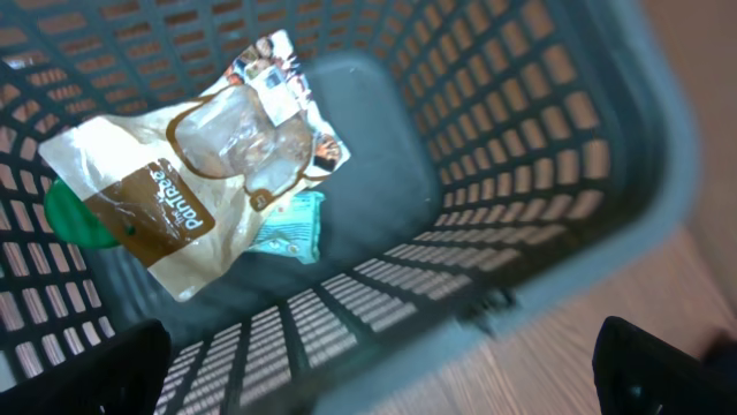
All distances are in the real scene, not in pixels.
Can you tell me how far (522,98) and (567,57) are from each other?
0.158 ft

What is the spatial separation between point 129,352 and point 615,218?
0.219 metres

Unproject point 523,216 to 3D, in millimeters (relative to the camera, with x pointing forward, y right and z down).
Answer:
(286, 118, 6)

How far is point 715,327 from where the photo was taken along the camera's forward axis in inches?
21.68

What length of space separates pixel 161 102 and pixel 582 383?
1.965ft

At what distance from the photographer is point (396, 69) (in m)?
0.423

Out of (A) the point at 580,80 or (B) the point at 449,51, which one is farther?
(B) the point at 449,51

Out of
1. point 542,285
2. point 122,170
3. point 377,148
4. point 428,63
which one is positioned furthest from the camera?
point 377,148

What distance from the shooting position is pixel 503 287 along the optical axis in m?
0.173

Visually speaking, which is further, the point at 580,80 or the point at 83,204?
the point at 83,204

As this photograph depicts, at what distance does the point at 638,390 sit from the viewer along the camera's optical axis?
0.078 meters

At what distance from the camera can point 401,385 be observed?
15.7 cm

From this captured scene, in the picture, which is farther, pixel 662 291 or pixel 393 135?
pixel 662 291

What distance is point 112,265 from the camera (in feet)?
1.156

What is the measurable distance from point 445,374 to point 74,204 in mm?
405

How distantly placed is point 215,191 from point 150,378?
24.4cm

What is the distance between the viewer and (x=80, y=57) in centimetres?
27.7

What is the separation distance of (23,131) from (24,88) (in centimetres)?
4.0

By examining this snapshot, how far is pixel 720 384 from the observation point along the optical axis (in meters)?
0.062

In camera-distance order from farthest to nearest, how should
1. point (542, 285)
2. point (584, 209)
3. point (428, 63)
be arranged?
point (428, 63)
point (584, 209)
point (542, 285)

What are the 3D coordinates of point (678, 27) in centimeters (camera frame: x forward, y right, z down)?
(49.4, 41.3, -24.2)

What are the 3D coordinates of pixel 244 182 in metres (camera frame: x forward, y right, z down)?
(0.340, -0.114, -0.023)

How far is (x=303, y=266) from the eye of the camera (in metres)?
0.393
